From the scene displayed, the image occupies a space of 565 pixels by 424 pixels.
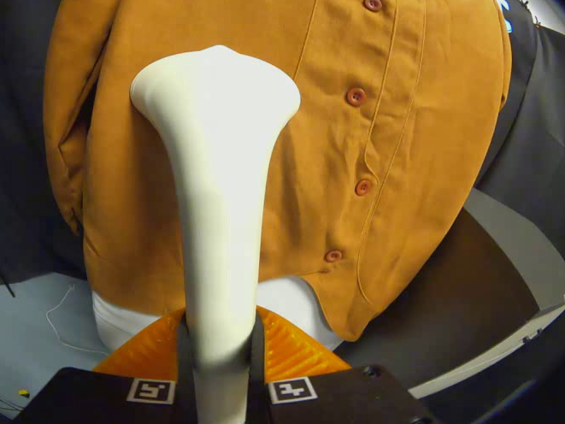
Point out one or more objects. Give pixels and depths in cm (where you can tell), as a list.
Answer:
- grey board [516, 258]
- brown shirt [268, 1]: 13.8 cm
- white form [303, 305]: 26.7 cm
- garment steamer [217, 173]: 10.8 cm

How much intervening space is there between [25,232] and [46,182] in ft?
0.91

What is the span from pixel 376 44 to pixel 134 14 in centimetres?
17.3

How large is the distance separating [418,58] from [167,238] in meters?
0.26

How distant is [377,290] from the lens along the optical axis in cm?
27.4

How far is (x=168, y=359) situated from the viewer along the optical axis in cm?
8.6

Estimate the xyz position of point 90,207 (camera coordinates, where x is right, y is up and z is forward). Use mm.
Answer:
(-144, 2, 176)

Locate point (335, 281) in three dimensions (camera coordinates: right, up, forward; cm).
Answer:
(5.3, -7.7, 26.1)

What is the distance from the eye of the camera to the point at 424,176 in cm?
22.5

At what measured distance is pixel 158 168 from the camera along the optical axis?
0.576ft

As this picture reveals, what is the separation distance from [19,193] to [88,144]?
0.70 m

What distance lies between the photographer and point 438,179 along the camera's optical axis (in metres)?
0.23

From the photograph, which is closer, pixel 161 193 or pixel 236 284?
pixel 236 284

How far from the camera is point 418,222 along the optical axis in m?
0.25

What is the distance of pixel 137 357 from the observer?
0.272ft

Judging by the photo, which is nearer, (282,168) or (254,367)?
(254,367)

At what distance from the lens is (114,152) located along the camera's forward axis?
0.523 ft
